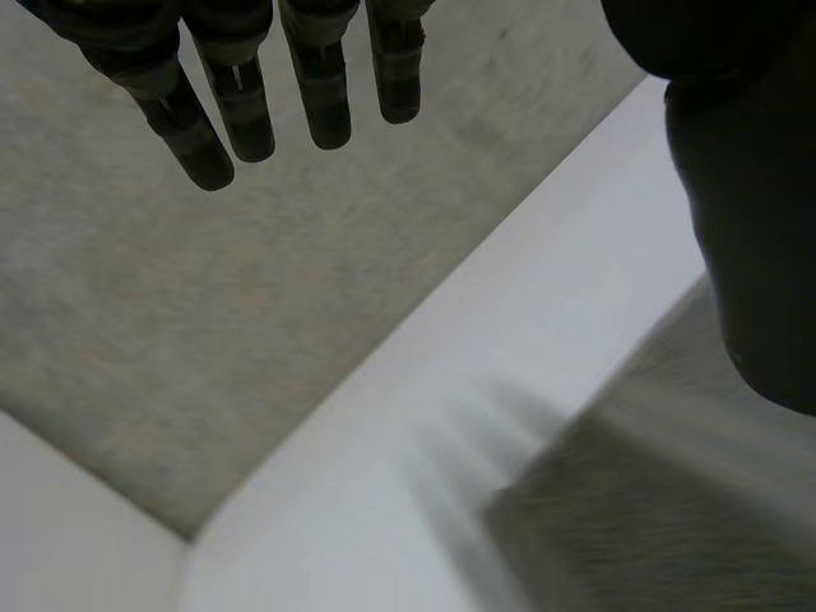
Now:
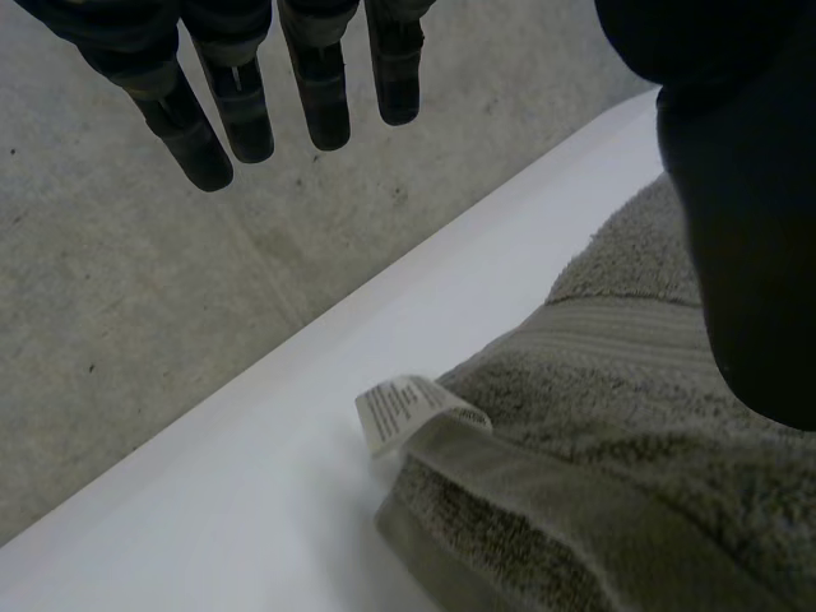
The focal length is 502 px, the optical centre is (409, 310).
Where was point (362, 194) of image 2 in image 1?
[552, 64]
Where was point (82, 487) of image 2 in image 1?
[350, 372]
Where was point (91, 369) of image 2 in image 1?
[340, 270]
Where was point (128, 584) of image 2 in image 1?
[478, 413]
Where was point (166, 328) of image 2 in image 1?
[394, 226]
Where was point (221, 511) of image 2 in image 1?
[543, 350]
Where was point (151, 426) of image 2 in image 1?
[395, 316]
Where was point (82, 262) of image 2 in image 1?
[318, 174]
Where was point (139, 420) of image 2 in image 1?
[385, 311]
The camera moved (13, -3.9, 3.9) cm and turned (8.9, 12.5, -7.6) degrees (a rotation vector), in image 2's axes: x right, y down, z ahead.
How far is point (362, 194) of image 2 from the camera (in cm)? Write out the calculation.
Match in image 1: (552, 64)
Lens distortion: small
With the camera's turn undone = (552, 64) rotated by (-8.9, -12.5, 7.6) degrees = (457, 174)
Disparity in x = 457 − 362 = 95 px
Pixels from centre = 457 − 409 = 48 px
Depth = (focal length × move right − pixels from centre × move ahead) / disparity = (502 × 13 − 48 × 3.9) / 95 = (6526 − 187.2) / 95 = 6338.8 / 95 = 66.7 cm
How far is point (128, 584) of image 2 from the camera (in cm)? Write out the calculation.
Match in image 1: (478, 413)
Lens distortion: small
With the camera's turn undone = (478, 413) rotated by (-8.9, -12.5, 7.6) degrees = (348, 499)
Disparity in x = 348 − 128 = 220 px
Pixels from centre = 348 − 409 = -61 px
Depth = (focal length × move right − pixels from centre × move ahead) / disparity = (502 × 13 − (-61) × 3.9) / 220 = (6526 − (-237.9)) / 220 = 6763.9 / 220 = 30.7 cm
